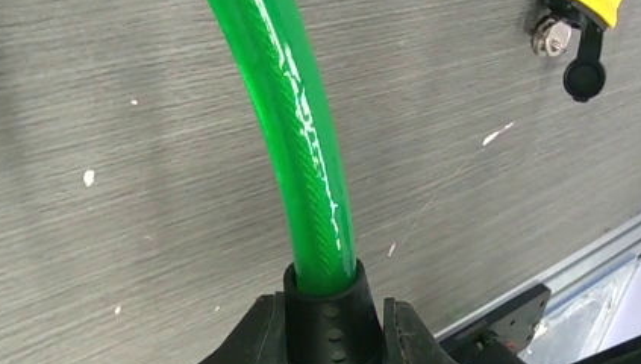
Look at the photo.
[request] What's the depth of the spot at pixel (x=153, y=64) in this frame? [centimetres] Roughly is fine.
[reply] 21
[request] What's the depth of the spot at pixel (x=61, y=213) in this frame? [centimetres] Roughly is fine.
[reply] 22
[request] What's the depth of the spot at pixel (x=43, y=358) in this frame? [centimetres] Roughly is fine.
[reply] 24
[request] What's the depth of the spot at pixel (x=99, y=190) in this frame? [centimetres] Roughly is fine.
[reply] 22
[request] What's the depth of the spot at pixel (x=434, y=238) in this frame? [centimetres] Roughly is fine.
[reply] 39
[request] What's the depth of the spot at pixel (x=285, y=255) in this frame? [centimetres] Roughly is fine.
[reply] 31
